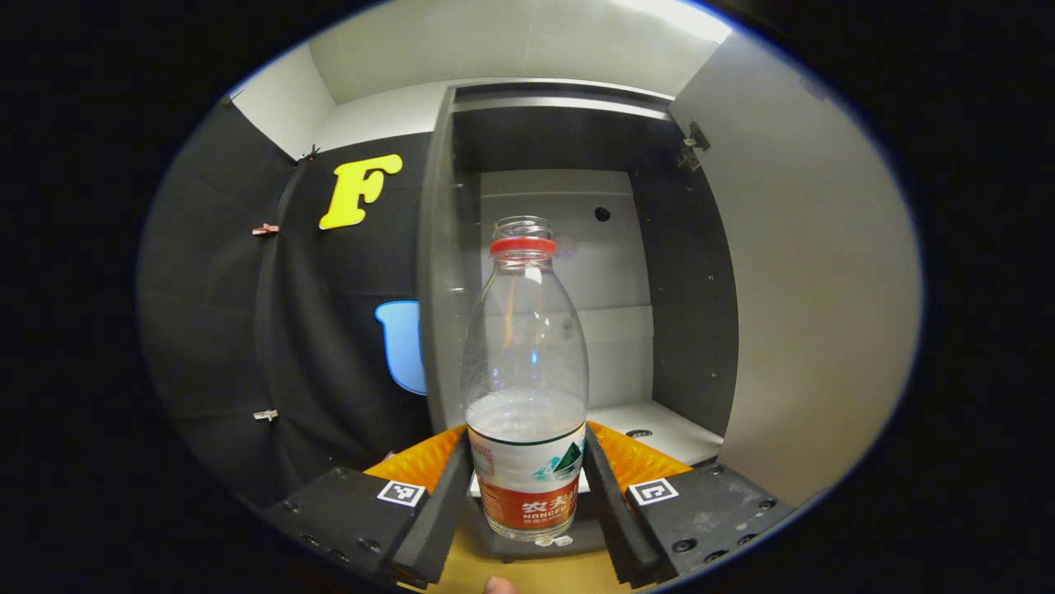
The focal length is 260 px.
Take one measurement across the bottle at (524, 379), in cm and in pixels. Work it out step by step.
Actual size ≈ 5.4 cm
Edge pixels: (462, 379), (588, 379)
Size in pixels = 588 - 462 = 126 px
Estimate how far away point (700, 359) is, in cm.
34.4
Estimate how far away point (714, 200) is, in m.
0.274
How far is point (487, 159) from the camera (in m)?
0.488
